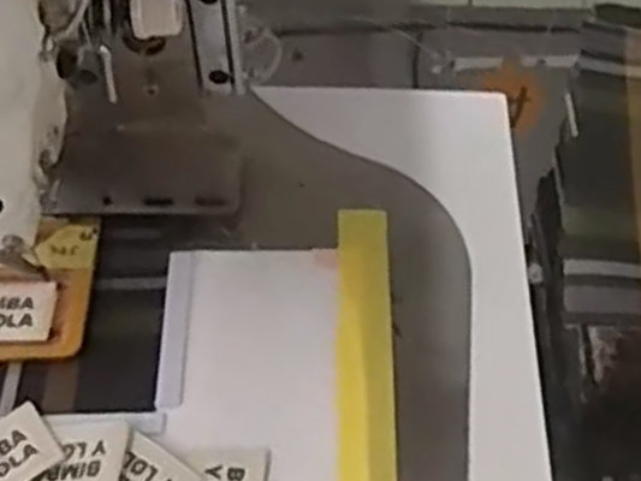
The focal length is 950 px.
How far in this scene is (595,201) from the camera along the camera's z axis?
384 mm

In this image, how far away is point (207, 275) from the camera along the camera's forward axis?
1.504ft

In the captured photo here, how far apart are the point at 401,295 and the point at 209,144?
12.7 centimetres

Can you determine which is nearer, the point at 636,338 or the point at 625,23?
the point at 636,338

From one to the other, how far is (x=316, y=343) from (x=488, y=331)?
82 mm

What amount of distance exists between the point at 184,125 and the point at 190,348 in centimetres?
12.3

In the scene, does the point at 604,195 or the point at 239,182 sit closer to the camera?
the point at 604,195

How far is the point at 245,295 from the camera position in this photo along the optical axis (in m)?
0.452

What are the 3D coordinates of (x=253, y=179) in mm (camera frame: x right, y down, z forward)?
(-34, -31, 488)

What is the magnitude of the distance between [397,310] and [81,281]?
150 millimetres

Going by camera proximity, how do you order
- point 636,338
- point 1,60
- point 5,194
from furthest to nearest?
point 636,338
point 5,194
point 1,60

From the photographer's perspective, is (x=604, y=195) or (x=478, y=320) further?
(x=478, y=320)

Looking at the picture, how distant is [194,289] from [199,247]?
0.026m

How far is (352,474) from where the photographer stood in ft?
1.313

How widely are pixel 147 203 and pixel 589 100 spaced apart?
8.54 inches

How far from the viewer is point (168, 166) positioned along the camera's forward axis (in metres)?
0.486

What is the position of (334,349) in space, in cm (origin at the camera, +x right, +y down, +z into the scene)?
(0.7, 5.0, 43.4)

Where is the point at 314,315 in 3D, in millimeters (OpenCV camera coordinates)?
(-3, 35, 445)

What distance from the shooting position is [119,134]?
49.4cm

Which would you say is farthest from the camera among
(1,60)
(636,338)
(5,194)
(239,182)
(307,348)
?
(239,182)

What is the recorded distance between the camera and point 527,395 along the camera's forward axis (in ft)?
1.386

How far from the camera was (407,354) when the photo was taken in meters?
0.435

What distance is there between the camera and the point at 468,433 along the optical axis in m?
0.412
